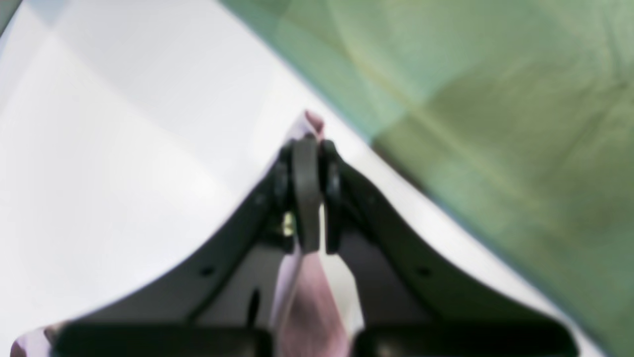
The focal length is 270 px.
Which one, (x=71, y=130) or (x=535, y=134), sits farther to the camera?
(x=71, y=130)

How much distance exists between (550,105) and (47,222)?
446mm

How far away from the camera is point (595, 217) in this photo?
0.174m

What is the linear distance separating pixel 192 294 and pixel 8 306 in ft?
1.208

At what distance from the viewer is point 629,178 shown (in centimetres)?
17.2

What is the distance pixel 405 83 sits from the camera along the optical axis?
8.11 inches

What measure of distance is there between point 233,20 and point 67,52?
200mm

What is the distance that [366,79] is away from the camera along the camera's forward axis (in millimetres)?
212

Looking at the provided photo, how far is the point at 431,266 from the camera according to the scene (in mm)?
60

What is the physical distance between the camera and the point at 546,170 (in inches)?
7.16

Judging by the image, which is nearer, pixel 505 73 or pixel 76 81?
pixel 505 73

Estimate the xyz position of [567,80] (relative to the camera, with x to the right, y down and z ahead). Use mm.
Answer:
(173, -68, 185)

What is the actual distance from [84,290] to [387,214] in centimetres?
30.3

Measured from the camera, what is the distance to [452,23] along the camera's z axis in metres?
0.204

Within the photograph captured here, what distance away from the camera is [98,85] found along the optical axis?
0.900 feet

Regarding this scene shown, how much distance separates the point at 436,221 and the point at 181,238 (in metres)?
0.206

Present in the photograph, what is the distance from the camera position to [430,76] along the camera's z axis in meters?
0.203

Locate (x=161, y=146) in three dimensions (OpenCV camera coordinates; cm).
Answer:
(-14.3, -3.0, 24.8)

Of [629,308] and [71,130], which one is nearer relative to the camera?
[629,308]

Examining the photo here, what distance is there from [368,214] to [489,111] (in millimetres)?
168

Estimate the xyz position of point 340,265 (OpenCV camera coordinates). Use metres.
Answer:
(0.016, 0.060, 0.190)
